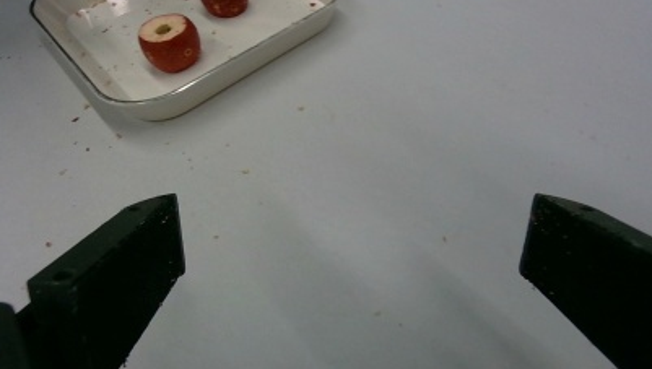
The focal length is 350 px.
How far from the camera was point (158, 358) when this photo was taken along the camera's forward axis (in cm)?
11.4

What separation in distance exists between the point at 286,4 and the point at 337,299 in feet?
0.613

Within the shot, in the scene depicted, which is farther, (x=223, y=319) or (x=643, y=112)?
(x=643, y=112)

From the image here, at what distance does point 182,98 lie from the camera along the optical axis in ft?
0.534

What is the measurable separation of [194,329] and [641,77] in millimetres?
236

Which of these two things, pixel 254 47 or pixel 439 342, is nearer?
pixel 439 342

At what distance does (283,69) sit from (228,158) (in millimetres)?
65

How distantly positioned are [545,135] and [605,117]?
0.032 metres

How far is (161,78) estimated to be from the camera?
0.187 m

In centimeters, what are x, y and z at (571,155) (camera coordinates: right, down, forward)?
(10.6, -1.3, 15.5)

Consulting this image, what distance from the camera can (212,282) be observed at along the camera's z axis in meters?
0.128

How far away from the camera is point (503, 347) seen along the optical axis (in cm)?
11.3

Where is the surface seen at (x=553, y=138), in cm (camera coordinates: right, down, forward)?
(10.2, -2.1, 16.0)

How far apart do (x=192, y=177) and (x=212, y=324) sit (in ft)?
0.211

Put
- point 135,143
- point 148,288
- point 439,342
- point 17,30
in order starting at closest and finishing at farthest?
point 148,288 < point 439,342 < point 135,143 < point 17,30

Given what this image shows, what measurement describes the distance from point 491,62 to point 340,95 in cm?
8.5

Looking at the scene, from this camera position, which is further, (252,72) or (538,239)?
(252,72)

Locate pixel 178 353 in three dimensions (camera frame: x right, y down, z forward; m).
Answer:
(-0.049, 0.055, 0.115)

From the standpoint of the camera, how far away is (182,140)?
16.6 centimetres

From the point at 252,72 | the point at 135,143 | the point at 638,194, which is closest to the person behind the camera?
the point at 638,194

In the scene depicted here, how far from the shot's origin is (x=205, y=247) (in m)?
0.135

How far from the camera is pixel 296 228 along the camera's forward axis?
0.456 feet

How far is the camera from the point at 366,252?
0.133m
